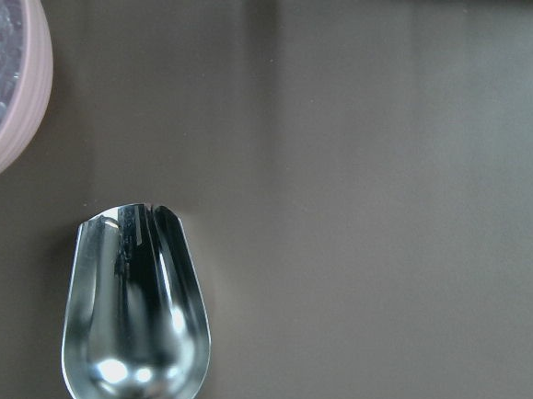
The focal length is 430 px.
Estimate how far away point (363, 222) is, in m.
0.32
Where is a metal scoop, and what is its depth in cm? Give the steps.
Pixel: (135, 351)
Edges: (65, 314), (208, 330)
Size in the image = sqrt((208 - 65)**2 + (330 - 314)**2) = 144 px
Real size ~ 9.4 cm
Depth = focal length * real size / size in the image = 430 * 9.4 / 144 = 28.1 cm
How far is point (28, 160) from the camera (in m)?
0.31
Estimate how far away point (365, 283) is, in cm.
32.0
